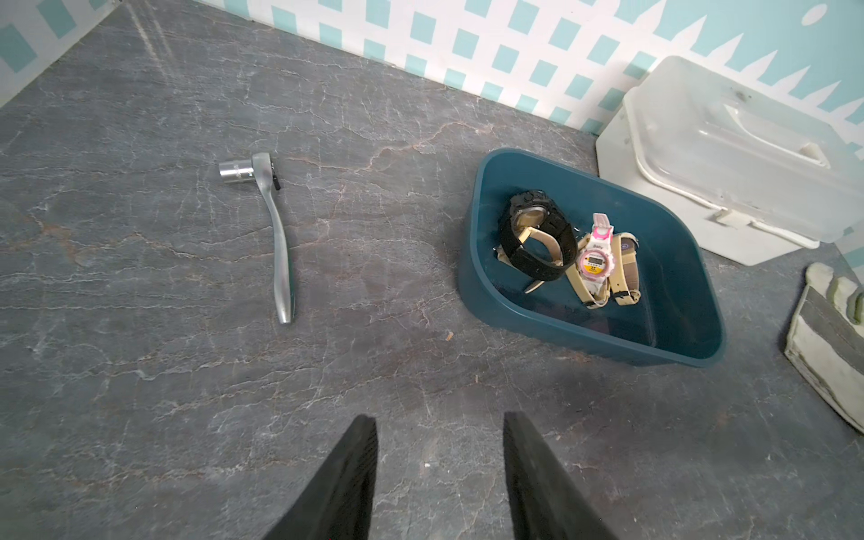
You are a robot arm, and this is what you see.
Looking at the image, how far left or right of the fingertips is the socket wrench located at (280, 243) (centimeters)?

12.3 cm to the left

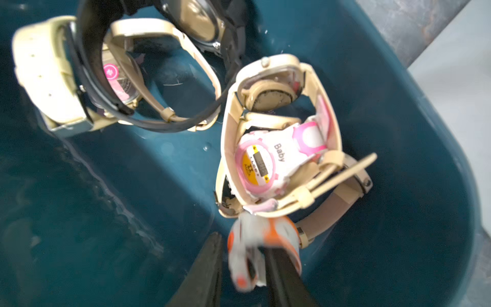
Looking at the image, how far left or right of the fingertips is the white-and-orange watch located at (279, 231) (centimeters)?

1.6 cm to the right

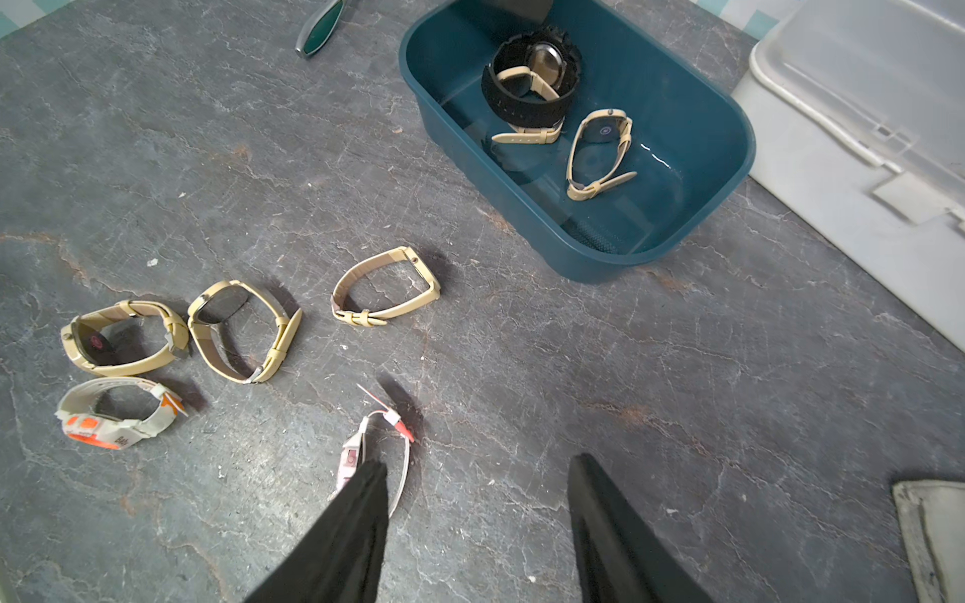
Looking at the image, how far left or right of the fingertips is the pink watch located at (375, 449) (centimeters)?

6.8 cm to the left

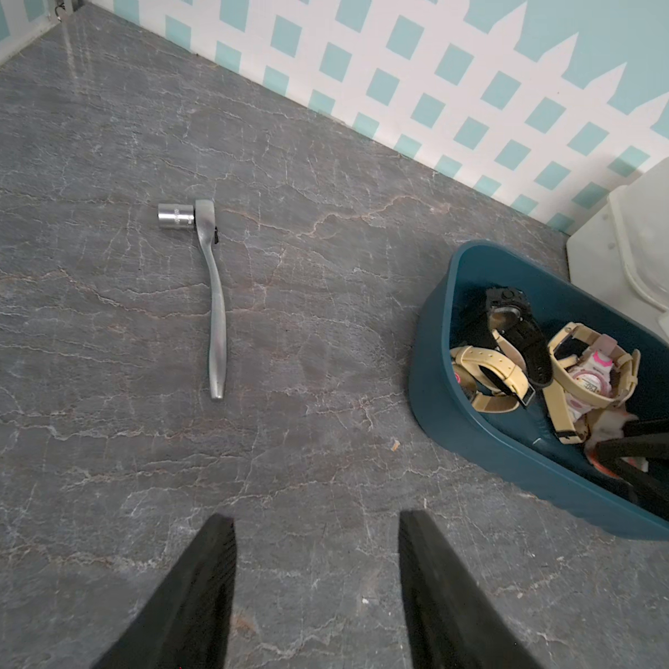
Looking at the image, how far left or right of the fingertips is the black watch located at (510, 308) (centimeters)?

16.5 cm to the right

